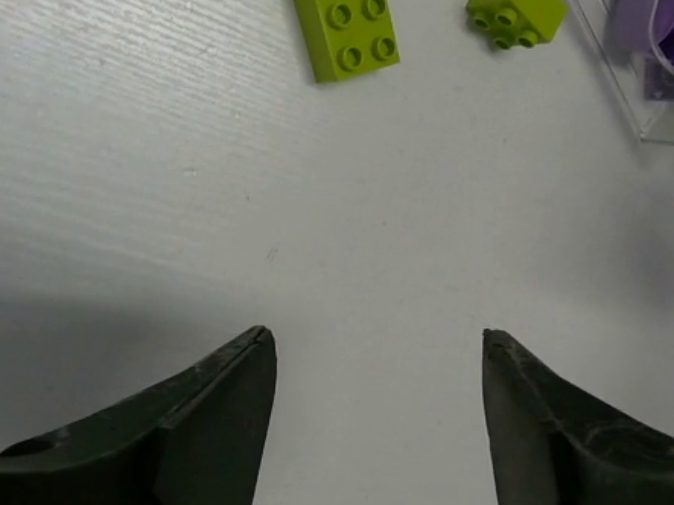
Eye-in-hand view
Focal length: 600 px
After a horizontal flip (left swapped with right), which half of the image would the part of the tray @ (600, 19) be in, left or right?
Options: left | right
left
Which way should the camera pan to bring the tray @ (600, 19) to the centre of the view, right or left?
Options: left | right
right
